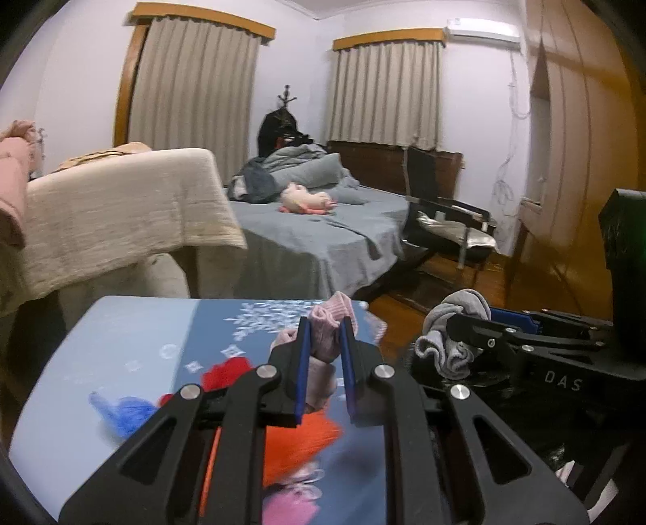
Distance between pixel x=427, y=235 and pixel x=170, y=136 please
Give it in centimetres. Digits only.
249.3
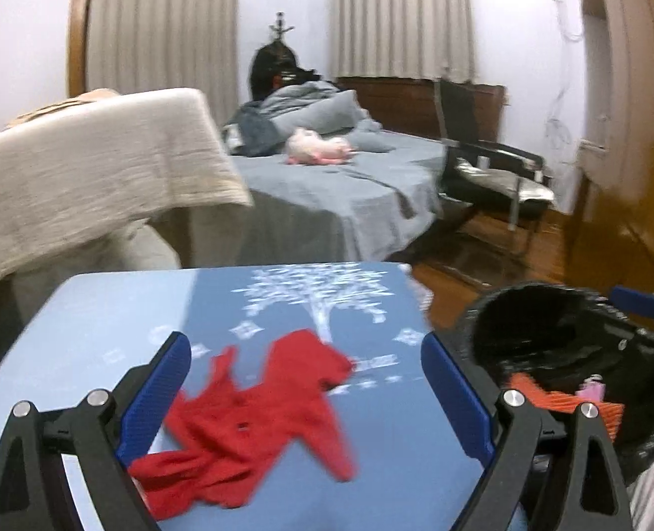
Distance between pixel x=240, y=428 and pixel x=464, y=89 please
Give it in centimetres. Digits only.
172.6
